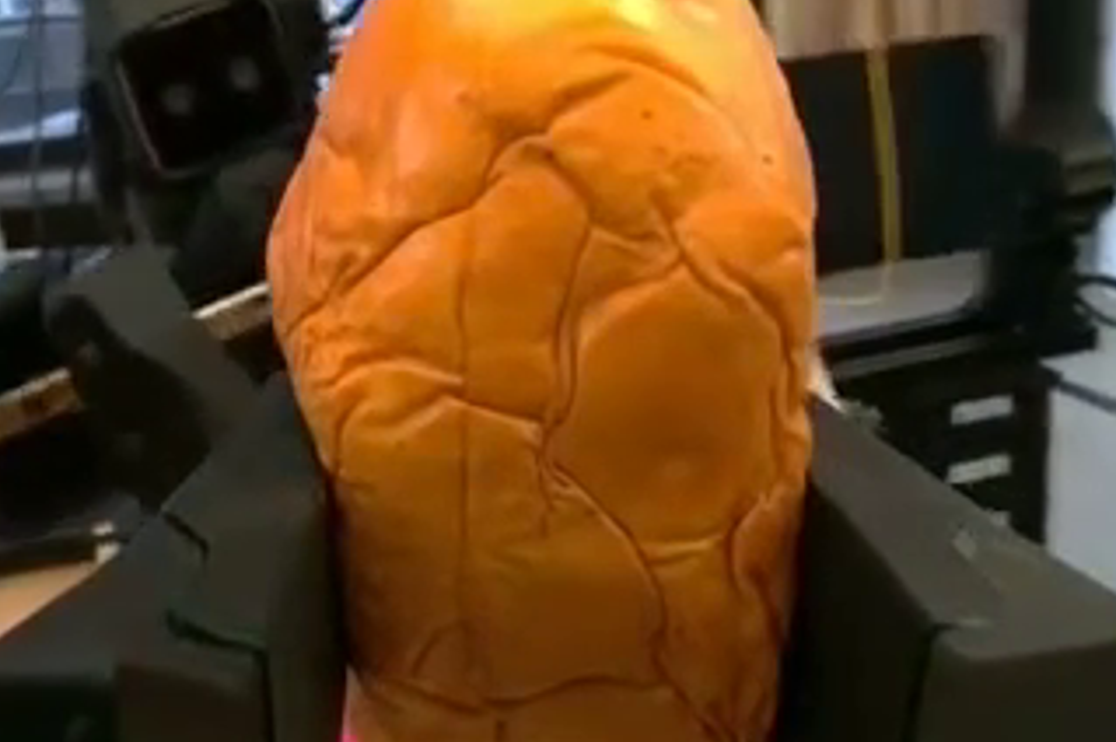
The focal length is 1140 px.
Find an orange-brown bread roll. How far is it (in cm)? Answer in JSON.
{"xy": [544, 460], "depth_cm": 8.0}
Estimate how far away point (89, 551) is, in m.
0.683
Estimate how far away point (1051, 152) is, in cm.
74.5
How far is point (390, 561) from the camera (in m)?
0.082
